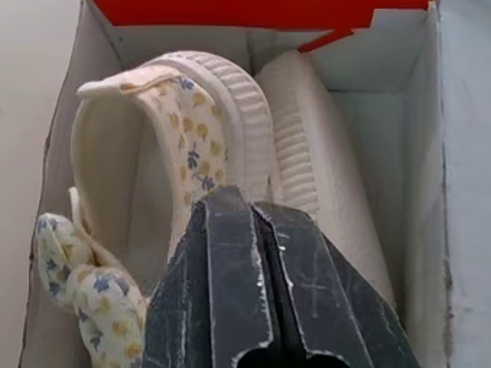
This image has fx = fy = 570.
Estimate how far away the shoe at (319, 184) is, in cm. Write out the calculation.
Actual size ≈ 2.9 cm
Endpoints: (284, 195), (359, 173)
Apparent size = √((359 - 284)² + (195 - 173)²) = 78 px
Distance from the camera = focal length · actual size / apparent size = 570 · 2.9 / 78 = 21.2 cm
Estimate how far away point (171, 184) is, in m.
0.187
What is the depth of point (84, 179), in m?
0.200
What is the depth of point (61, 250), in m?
0.187
